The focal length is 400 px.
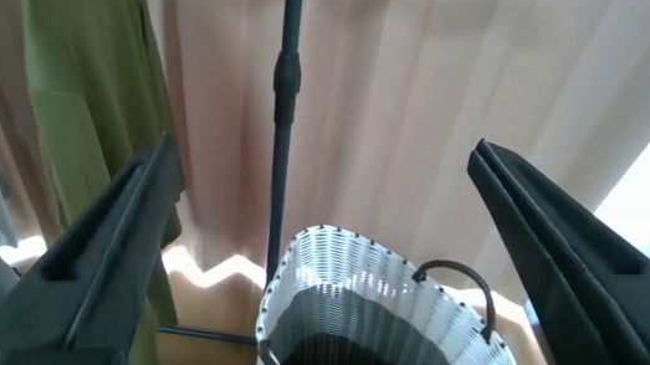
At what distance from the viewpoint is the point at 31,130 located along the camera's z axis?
2.656 ft

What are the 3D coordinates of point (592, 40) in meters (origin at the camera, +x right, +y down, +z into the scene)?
(0.482, -0.258, 0.750)

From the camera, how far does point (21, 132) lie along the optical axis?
0.795m

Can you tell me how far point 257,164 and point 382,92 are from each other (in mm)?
342

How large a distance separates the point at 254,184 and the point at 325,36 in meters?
0.424

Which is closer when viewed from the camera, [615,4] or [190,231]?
[615,4]

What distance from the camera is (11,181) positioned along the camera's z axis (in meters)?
0.891

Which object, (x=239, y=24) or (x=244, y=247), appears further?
(x=244, y=247)

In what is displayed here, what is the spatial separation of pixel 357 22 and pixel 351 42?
0.041m

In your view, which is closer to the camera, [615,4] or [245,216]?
[615,4]

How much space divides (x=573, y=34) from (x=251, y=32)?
587mm

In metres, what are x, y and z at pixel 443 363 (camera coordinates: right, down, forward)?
(0.208, 0.320, 0.738)

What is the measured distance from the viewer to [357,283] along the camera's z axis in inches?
32.08

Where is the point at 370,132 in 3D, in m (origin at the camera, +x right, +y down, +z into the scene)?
(0.104, -0.116, 0.934)

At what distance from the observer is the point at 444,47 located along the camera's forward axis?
80.2cm

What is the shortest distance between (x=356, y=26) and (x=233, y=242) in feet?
2.279

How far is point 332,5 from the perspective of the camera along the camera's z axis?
0.729m

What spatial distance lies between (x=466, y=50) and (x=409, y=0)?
0.153 metres

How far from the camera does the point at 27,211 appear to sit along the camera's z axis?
3.160 ft

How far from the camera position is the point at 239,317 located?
1014mm

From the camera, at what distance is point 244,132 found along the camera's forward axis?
90.9 cm
